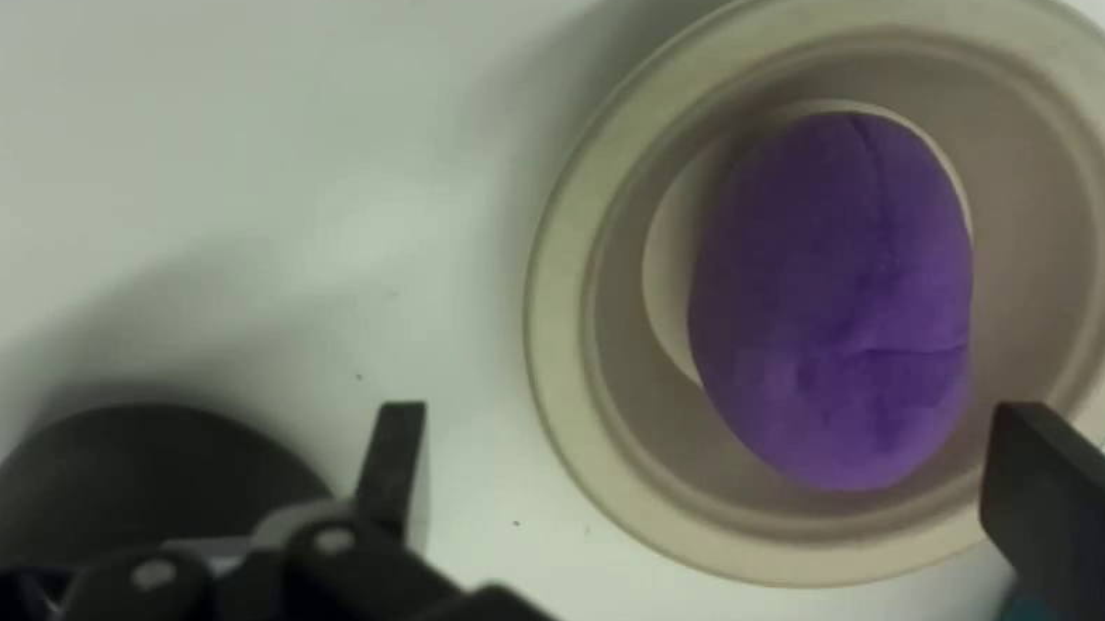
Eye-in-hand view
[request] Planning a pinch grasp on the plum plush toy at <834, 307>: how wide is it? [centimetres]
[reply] Maybe 6.2 centimetres.
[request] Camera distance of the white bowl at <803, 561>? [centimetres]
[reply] Maybe 28.0 centimetres.
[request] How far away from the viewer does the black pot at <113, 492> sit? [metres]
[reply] That's 0.235 metres.
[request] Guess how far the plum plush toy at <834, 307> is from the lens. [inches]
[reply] 8.5 inches.
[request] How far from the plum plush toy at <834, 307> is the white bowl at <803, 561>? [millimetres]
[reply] approx 94 millimetres
